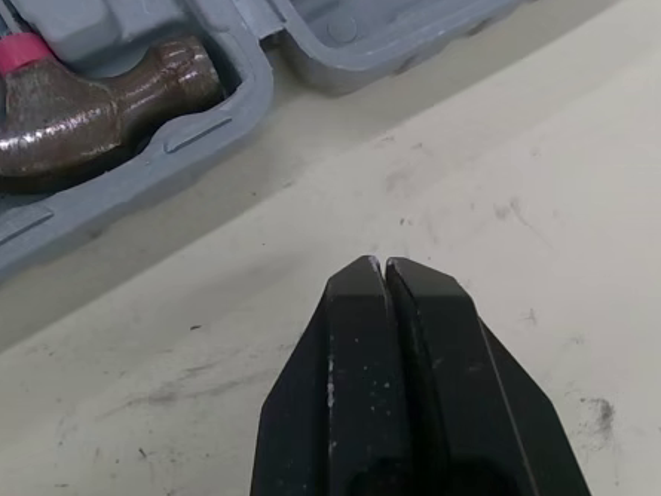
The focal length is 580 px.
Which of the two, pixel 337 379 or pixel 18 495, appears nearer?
pixel 337 379

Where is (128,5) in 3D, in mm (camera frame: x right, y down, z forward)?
(-48, -58, 136)

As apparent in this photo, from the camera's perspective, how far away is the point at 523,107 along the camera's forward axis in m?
0.154

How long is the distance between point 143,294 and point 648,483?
0.130 m

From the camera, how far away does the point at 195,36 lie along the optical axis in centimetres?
13.6

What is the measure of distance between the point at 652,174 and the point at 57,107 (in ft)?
0.495

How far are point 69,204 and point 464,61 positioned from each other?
0.342 feet

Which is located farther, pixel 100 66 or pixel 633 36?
pixel 633 36

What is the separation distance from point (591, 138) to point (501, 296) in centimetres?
5.1

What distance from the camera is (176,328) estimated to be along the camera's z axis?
0.136 m

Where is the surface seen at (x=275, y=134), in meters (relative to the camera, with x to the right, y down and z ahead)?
(-0.014, -0.028, 0.144)

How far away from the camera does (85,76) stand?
5.43 inches

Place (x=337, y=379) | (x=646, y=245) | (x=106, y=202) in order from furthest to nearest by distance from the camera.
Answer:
(x=646, y=245), (x=106, y=202), (x=337, y=379)

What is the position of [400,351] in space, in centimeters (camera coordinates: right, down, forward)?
(0.8, 1.2, 6.9)

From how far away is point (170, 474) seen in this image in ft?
0.432

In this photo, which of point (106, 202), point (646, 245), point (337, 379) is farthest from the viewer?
point (646, 245)

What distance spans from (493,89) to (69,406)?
13.1cm

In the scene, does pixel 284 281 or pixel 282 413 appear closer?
pixel 282 413

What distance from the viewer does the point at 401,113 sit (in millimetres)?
149

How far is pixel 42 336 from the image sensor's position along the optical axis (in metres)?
0.132

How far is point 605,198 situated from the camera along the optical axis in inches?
6.00

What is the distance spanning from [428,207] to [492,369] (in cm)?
8.5

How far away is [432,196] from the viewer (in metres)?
0.147
